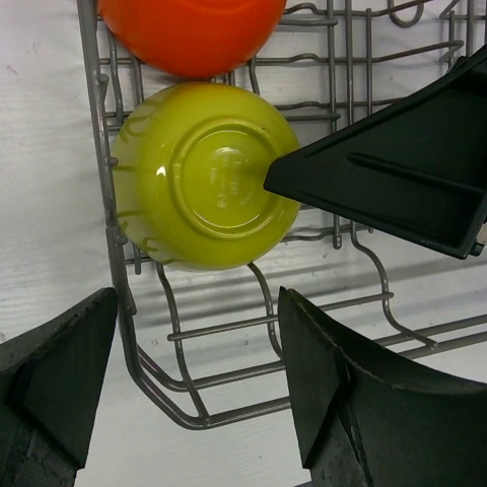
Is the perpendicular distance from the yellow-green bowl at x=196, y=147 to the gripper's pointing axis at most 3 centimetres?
Yep
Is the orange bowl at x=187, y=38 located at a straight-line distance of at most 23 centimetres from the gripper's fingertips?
Yep
